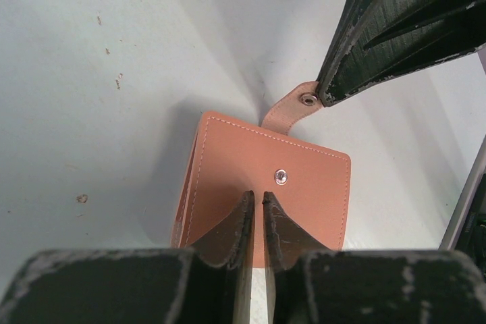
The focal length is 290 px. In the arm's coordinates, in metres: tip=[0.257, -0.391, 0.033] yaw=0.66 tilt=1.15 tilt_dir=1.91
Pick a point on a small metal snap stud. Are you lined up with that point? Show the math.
Small metal snap stud: at (280, 175)
Going straight down, the gripper lands at: (233, 199)
Error right in the picture ≈ 0.018 m
Error up in the picture ≈ 0.013 m
Picture right, in the arm's axes = (cos(yaw), sin(yaw)) = (cos(0.66), sin(0.66)) = (0.790, 0.613)
Picture up, in the arm's axes = (-sin(yaw), cos(yaw)) = (-0.613, 0.790)
Move = error right × picture right + error up × picture up = 0.018 × (0.790, 0.613) + 0.013 × (-0.613, 0.790) = (0.006, 0.021) m
Goal = tip + move = (0.257, -0.391) + (0.006, 0.021) = (0.263, -0.370) m
Length of the move = √(0.006² + 0.021²) = 0.022 m
Lined up (within 0.02 m)? 0.022 ≥ 0.02, so no
